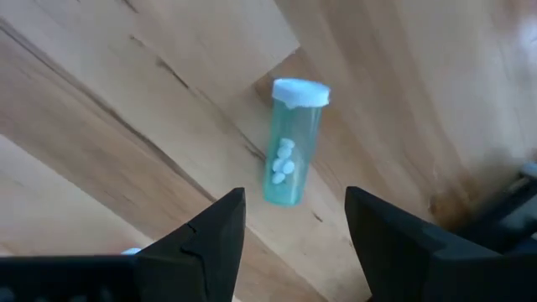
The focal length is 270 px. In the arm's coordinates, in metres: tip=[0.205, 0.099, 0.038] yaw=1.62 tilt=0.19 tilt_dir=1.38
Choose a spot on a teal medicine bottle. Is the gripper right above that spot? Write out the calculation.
Teal medicine bottle: at (292, 147)
Where the gripper would land: (278, 154)
Gap right in the picture ~ 0.007 m
Gap up in the picture ~ 0.004 m
Picture right, in the arm's axes = (cos(yaw), sin(yaw)) = (cos(1.62), sin(1.62)) = (-0.049, 0.999)
Picture up, in the arm's axes = (-sin(yaw), cos(yaw)) = (-0.999, -0.049)
Move = gap right * picture right + gap up * picture up = 0.007 * (-0.049, 0.999) + 0.004 * (-0.999, -0.049) = (-0.004, 0.007) m
Target = tip + move = (0.205, 0.099) + (-0.004, 0.007) = (0.201, 0.106) m
Length of the move = sqrt((-0.004)**2 + 0.007**2) = 0.008 m
Lined up (within 0.02 m)? 0.008 < 0.02, so yes
